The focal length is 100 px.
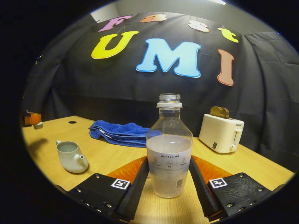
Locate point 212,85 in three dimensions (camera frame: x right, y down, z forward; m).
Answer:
(0.331, -0.170, 0.438)

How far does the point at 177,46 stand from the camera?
450mm

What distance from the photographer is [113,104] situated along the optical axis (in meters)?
0.518

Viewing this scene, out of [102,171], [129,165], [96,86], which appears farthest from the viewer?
[96,86]

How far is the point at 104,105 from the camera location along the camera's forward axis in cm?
52.6

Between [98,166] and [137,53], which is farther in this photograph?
[137,53]

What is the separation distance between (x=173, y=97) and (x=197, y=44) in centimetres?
62.4

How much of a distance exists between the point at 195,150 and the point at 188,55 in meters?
0.548

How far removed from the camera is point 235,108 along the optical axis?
1.411 ft

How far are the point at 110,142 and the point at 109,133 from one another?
0.129 feet

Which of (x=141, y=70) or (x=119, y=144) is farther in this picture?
(x=141, y=70)

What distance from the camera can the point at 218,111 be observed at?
1.093ft

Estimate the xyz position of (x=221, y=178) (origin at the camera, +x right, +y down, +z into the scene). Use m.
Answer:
(0.059, 0.068, 0.051)

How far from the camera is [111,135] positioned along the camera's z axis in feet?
1.101

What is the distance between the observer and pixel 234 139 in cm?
24.4

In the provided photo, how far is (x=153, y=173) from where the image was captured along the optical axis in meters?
0.103

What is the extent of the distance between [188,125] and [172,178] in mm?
421
